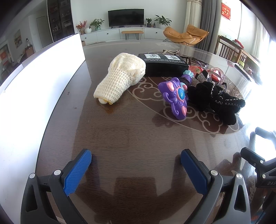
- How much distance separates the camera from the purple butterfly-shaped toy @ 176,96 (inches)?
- Estimated at 5.0 in.
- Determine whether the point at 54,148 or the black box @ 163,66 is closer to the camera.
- The point at 54,148 is nearer.
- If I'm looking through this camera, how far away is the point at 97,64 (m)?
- I'd say 0.254 m.
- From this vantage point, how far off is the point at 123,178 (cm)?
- Around 10.0 cm.
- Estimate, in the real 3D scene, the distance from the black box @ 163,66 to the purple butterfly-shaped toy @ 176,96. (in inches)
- Roughly 3.8 in in a straight line.
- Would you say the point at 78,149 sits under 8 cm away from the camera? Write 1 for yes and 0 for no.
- 0
